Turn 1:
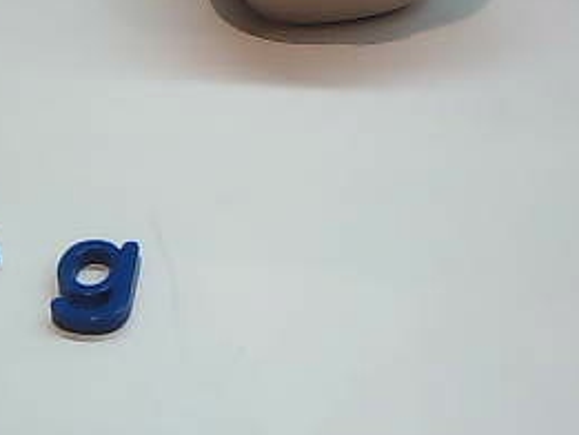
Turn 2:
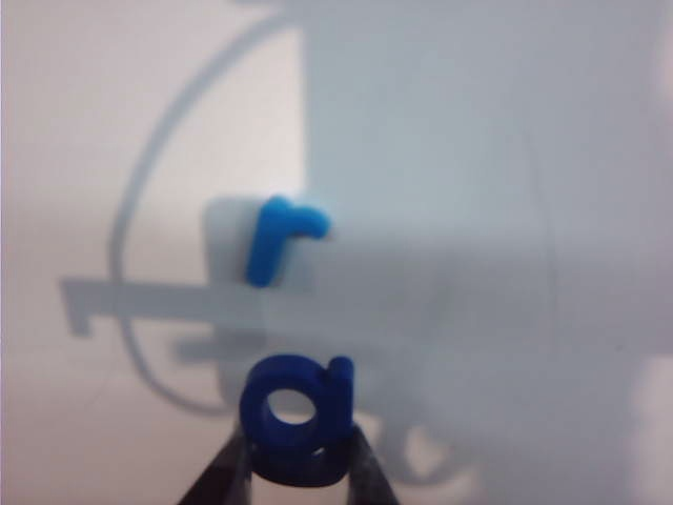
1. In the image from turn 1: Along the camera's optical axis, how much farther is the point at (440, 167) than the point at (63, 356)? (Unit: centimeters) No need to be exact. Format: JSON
{"answer_cm": 7}
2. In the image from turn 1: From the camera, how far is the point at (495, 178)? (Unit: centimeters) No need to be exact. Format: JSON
{"answer_cm": 33}
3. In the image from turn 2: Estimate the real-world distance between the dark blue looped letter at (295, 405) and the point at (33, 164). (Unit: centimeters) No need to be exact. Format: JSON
{"answer_cm": 9}
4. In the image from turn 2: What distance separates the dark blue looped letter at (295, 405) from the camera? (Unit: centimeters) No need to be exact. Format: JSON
{"answer_cm": 14}
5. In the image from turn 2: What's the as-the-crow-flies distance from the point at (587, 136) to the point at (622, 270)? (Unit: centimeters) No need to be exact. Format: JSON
{"answer_cm": 3}
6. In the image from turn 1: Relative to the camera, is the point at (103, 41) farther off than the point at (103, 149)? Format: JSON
{"answer": true}
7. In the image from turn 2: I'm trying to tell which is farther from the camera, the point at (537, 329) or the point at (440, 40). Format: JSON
{"answer": "point at (537, 329)"}
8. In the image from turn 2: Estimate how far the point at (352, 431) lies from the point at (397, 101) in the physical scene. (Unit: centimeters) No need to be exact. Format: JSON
{"answer_cm": 7}
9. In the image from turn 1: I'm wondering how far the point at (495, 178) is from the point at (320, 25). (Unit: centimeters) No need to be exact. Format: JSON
{"answer_cm": 11}
